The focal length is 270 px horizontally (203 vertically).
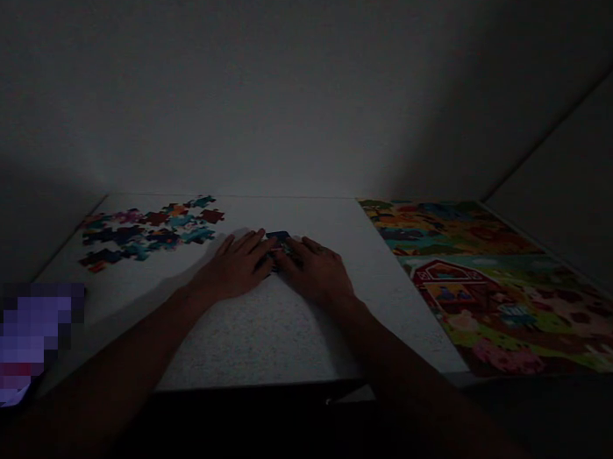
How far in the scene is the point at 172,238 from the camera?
468mm

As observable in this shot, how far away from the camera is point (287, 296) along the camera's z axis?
408mm

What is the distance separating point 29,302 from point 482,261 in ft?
2.31

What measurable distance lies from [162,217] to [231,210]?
138 millimetres

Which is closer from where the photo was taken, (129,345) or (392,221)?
(129,345)

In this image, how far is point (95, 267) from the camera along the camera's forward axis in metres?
0.40

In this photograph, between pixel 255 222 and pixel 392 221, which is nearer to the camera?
pixel 255 222

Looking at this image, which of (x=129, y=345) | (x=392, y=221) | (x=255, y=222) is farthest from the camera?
(x=392, y=221)

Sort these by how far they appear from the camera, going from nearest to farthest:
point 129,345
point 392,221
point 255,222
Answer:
point 129,345 → point 255,222 → point 392,221

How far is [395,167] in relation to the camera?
26.14 inches

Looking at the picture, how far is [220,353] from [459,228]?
565 mm

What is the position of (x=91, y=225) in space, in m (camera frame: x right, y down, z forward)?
(-0.405, -0.011, 0.468)

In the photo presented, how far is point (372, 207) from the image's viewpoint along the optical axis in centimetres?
66.3

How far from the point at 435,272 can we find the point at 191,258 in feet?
1.36

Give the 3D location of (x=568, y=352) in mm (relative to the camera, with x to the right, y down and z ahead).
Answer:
(333, 209, 419)

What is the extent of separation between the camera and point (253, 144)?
0.60m

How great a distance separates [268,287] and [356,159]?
1.449ft

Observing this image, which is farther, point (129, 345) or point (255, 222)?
point (255, 222)

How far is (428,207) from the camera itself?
0.70m

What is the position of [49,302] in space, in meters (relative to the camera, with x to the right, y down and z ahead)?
(-0.323, 0.122, 0.317)

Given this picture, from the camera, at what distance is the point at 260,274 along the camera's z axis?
406 millimetres

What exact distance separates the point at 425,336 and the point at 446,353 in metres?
0.03

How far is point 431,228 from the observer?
0.62 meters
